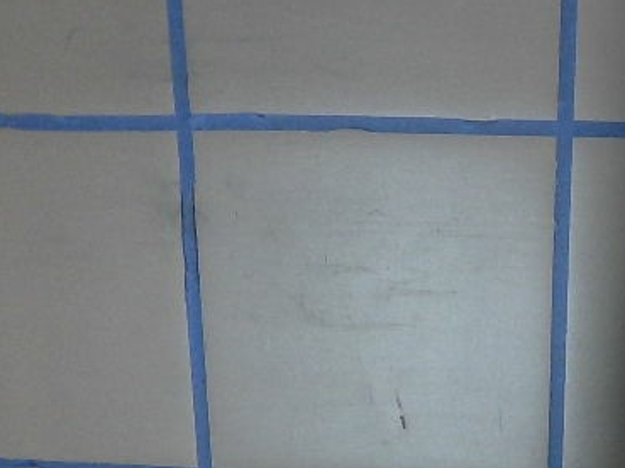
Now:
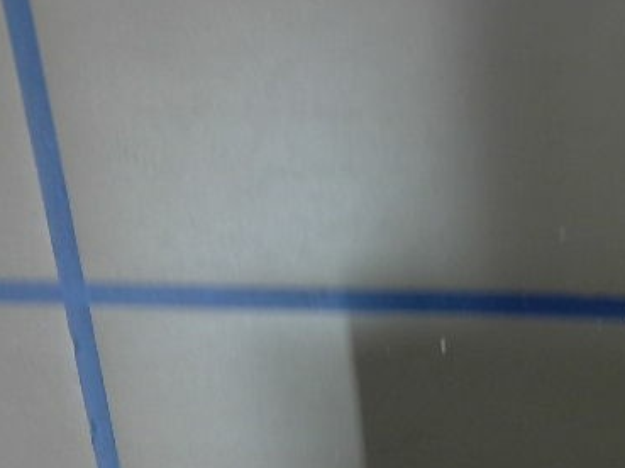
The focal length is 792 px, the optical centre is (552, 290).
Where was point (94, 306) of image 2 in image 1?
[575, 137]
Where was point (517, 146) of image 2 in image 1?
out of view
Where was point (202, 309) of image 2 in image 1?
out of view
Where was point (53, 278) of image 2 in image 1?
[552, 118]
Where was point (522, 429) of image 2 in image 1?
out of view
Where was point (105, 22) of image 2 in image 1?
out of view
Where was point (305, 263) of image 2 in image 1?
out of view
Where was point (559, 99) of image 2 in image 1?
out of view
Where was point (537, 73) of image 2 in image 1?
out of view
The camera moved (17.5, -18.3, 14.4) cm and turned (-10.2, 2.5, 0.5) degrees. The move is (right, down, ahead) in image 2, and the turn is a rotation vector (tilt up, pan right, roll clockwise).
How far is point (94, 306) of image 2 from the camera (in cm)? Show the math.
In image 1: (575, 137)
Lens distortion: small
Without the rotation = (575, 137) rotated by (10.2, -2.5, -0.5) degrees = (539, -16)
Shift in x = 539 − 94 = 445 px
Pixels from centre = 539 − 552 = -13 px
Depth = (focal length × move right − pixels from centre × move ahead) ÷ shift = (792 × 17.5 − (-13) × 14.4) ÷ 445 = (13860 − (-187.2)) ÷ 445 = 14047.2 ÷ 445 = 31.6 cm
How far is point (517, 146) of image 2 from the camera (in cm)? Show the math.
In image 1: out of view, so can't triangulate
Depth ≈ 28.9 cm
